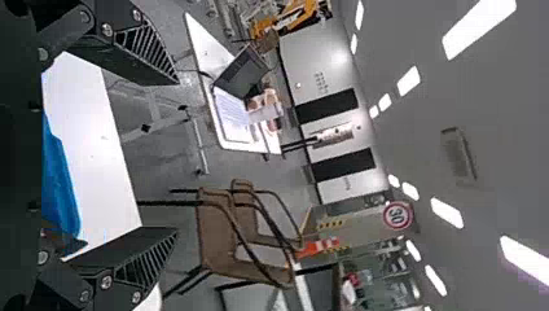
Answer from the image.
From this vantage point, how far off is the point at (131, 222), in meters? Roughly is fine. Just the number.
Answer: 0.5
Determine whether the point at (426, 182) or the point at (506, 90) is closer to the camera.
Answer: point at (506, 90)
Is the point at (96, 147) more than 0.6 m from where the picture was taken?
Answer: Nope.
